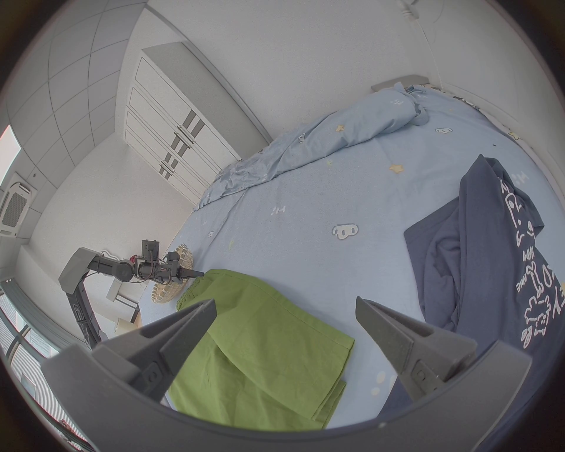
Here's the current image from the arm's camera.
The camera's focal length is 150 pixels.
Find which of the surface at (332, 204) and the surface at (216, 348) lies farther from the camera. the surface at (332, 204)
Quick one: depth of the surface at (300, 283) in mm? roughly 265 millimetres
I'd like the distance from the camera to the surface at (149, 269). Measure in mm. roughly 347 millimetres
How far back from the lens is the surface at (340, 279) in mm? roughly 228 millimetres
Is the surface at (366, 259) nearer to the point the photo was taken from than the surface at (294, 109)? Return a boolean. true
